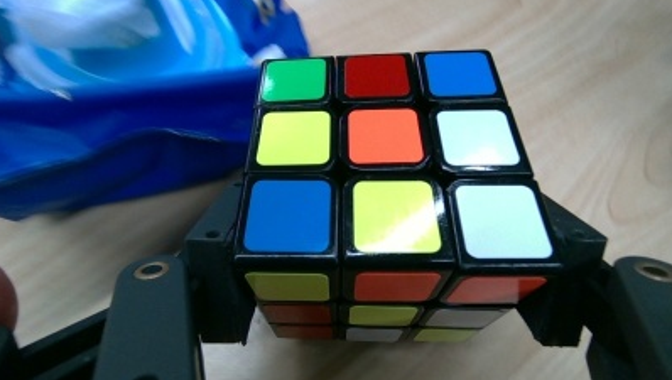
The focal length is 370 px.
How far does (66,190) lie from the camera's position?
113 millimetres

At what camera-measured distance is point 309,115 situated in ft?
0.262

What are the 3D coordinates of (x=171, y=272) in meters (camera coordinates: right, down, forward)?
(-0.030, 0.015, 0.066)

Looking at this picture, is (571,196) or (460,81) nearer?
(460,81)

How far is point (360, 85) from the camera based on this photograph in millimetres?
84

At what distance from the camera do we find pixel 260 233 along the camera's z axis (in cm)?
6.5

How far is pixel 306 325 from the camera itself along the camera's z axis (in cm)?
9.6

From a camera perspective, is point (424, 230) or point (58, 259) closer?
point (424, 230)

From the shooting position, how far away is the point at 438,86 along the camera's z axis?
0.270ft

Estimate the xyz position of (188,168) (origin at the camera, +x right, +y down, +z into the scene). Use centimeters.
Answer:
(-5.3, -0.8, 13.1)

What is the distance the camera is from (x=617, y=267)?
0.062 m

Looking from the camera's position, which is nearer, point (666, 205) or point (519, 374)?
point (519, 374)

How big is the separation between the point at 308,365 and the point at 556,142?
14.0 cm

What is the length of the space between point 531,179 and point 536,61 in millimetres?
157

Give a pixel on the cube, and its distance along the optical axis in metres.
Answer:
(385, 144), 0.075 metres

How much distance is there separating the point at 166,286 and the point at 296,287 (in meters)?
0.022

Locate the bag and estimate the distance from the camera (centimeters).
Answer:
[107,119], 10.7 centimeters

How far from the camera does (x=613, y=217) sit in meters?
0.141

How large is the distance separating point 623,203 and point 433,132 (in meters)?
0.119
